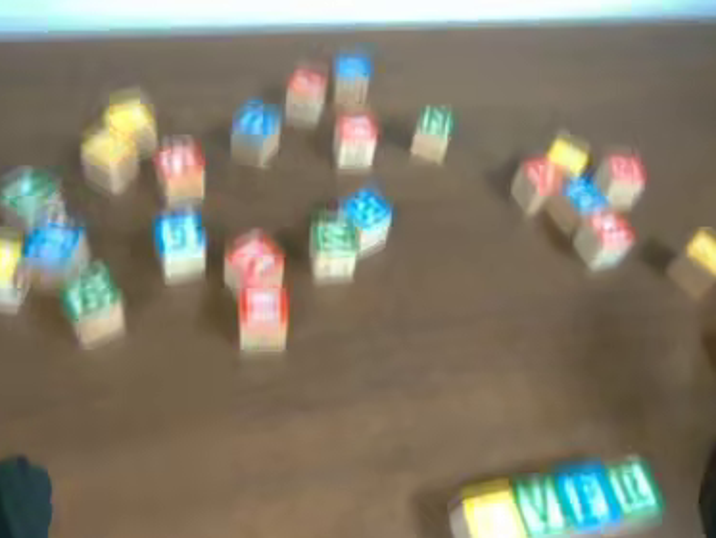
**Question:** Give the depth of point (x=636, y=170) relative to the camera. Give it in centimetres.
**Answer:** I'd estimate 54.9 centimeters.

**Question:** Estimate how far from the lens point (x=697, y=477) is. Give it in centimetres.
**Answer:** Its depth is about 8.8 centimeters.

**Question:** Check if point (x=25, y=125) is closer to camera than point (x=273, y=60). Reply YES or NO.
**Answer:** YES

**Question:** Based on this photo, what's the distance between point (x=47, y=120) and point (x=697, y=477) (centimetres)?
**Answer:** My estimate is 55.5 centimeters.

**Question:** What depth would a depth sensor at the camera report for point (x=690, y=170) (centimetres)?
**Answer:** Around 61.1 centimeters.

**Question:** How much distance lies between point (x=273, y=60) and point (x=39, y=24), point to point (centimetres)?
**Answer:** Around 22.1 centimeters, point to point.

**Question:** Where along the depth axis is point (x=47, y=120), counting from the camera (centimetres)?
**Answer:** Roughly 52.1 centimeters.

